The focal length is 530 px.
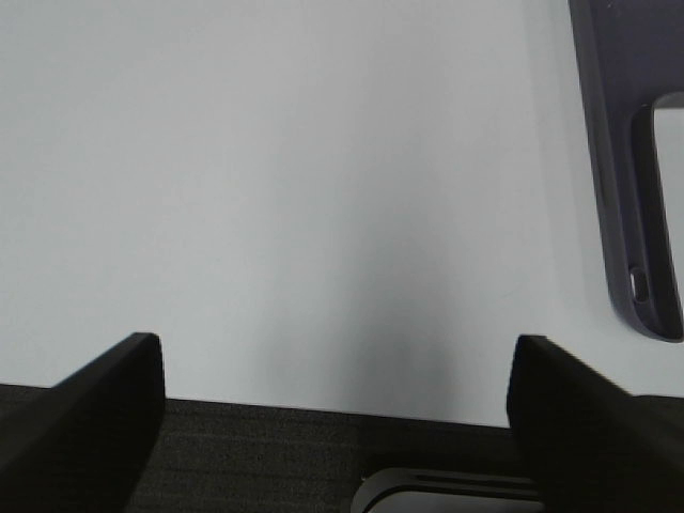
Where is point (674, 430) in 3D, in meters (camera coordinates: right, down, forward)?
(0.051, 0.030, 0.082)

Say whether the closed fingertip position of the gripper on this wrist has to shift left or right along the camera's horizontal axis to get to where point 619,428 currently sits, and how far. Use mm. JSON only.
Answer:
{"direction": "right", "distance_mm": 43}

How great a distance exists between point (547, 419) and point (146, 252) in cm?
24.8

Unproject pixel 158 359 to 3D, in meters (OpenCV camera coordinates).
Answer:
(-0.040, 0.028, 0.116)

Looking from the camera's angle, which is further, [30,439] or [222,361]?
[222,361]

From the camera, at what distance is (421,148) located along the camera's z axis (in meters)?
0.315

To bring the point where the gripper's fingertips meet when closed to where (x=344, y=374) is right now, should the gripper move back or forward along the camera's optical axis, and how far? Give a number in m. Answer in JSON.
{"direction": "forward", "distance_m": 0.172}

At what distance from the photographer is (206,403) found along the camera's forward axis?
28.9 cm

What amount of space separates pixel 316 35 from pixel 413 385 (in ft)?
0.704

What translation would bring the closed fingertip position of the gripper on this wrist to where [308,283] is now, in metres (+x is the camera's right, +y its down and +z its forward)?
(-0.018, -0.003, 0.179)

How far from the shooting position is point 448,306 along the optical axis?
0.301m

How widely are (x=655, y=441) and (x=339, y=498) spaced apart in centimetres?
24.1

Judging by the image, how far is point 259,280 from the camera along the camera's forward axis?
0.300m

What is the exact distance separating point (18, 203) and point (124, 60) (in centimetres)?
10.3

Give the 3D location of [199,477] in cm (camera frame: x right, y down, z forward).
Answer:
(-7.5, 13.0, 28.5)

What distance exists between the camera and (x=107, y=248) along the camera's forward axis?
0.299 meters

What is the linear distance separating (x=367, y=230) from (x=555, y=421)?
210mm

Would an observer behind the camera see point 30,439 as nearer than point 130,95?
Yes

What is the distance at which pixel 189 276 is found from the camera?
29.9 cm

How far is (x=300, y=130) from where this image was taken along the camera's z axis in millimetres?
314

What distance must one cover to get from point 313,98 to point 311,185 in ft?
0.175

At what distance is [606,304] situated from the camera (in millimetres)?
304

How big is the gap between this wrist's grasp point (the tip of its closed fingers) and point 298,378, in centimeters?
17.9

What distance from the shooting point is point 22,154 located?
0.306 meters
